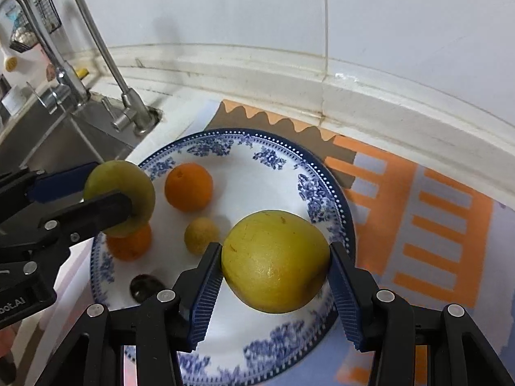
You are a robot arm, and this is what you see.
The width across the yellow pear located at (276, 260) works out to 45 millimeters.
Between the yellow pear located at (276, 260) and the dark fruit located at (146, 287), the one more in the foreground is the yellow pear.
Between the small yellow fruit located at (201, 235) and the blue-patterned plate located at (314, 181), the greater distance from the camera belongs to the blue-patterned plate.
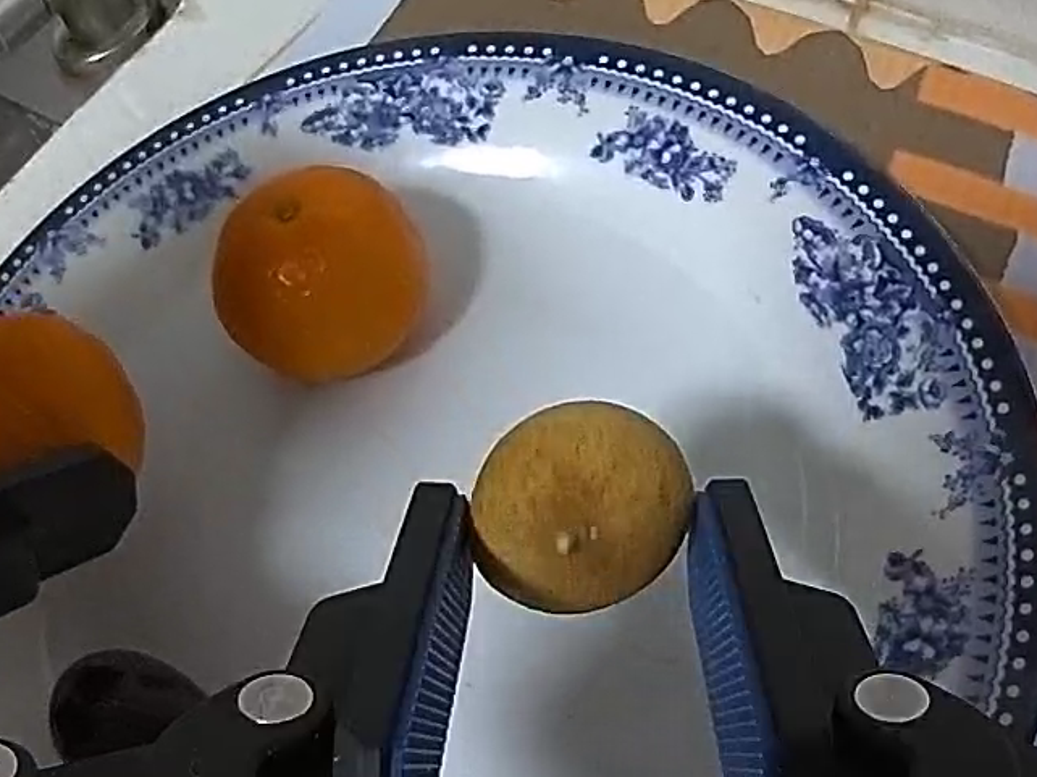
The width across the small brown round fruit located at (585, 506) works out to 25 millimeters.
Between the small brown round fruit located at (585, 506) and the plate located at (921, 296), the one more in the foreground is the small brown round fruit.
